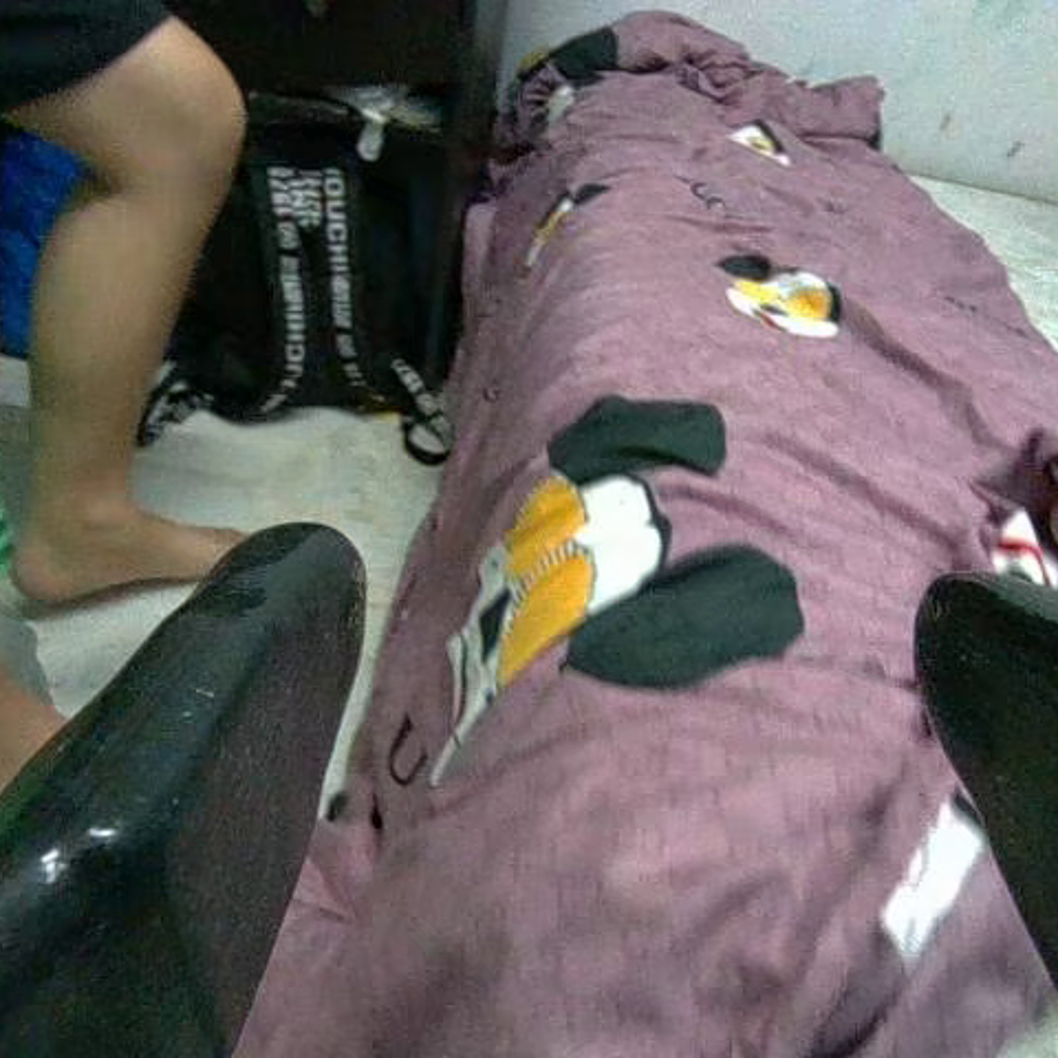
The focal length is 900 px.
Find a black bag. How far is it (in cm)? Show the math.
Location: (303, 309)
Opposite edges: (297, 406), (319, 100)
Span in the image = √((319 - 297)² + (406 - 100)²) = 307 px
Actual span ≈ 36.8 cm
Distance from the camera = focal length × actual span / span in the image = 900 × 36.8 / 307 = 107.9 cm
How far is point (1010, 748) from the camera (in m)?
0.084
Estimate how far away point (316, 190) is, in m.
1.063
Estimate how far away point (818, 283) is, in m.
0.727
